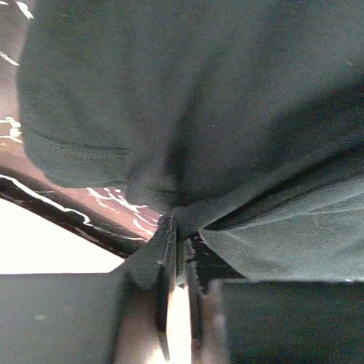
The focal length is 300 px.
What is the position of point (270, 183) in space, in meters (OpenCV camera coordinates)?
(0.043, 0.001, 0.143)

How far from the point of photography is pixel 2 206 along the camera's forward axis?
0.250 meters

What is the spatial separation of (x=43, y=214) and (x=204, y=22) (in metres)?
0.223

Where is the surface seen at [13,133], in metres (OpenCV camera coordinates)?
(-0.106, -0.030, 0.185)

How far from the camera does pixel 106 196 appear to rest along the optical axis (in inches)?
8.47

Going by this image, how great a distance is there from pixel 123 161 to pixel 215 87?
67 mm

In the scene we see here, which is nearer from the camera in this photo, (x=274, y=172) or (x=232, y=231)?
(x=274, y=172)

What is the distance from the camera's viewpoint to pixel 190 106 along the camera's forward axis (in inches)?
4.90

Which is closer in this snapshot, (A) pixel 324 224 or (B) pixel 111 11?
(B) pixel 111 11

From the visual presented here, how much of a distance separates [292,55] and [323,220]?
91 mm

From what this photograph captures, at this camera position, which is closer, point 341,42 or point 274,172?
point 341,42

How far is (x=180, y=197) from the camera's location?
0.165m

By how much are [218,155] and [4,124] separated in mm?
134

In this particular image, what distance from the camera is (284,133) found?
12.3 centimetres

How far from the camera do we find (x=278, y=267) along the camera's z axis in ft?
0.601

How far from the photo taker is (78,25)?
108mm

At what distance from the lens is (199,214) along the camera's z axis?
0.507 feet
